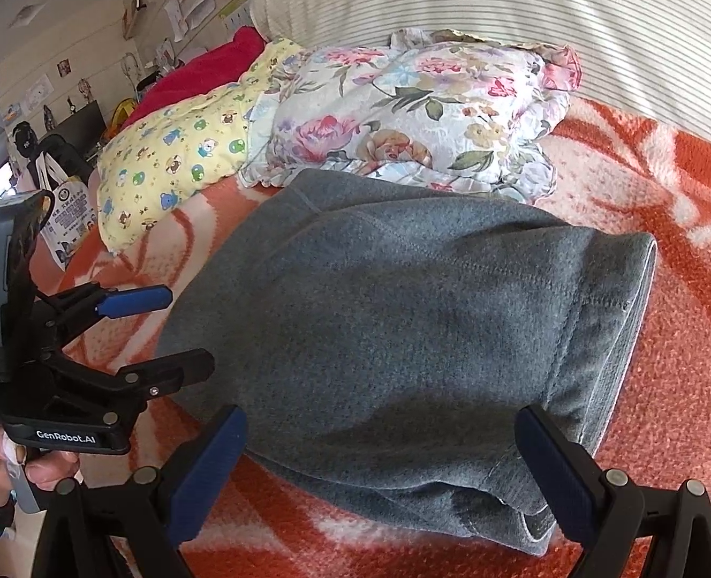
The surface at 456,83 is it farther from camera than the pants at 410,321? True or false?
true
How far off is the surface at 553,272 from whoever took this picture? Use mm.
137
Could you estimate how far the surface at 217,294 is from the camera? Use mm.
239
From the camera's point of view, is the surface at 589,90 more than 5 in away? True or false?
true
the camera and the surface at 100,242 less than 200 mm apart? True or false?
false
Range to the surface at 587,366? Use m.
0.119
